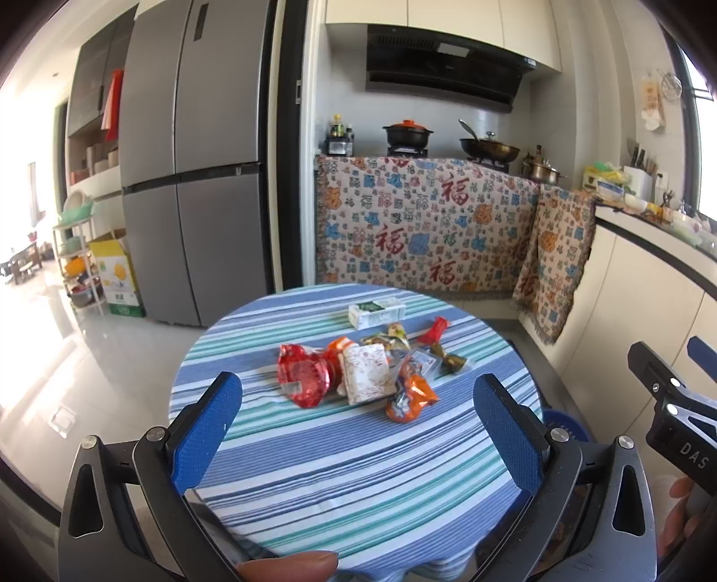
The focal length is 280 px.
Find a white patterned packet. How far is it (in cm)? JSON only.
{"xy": [365, 374], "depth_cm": 36.2}
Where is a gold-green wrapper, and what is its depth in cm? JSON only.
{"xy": [451, 361], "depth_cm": 42.0}
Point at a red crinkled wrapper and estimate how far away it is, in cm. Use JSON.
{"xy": [301, 374], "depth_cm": 37.0}
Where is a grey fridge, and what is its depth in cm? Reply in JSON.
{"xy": [197, 193], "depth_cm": 89.3}
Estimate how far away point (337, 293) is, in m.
0.676
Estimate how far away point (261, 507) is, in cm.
21.9
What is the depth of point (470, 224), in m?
0.990
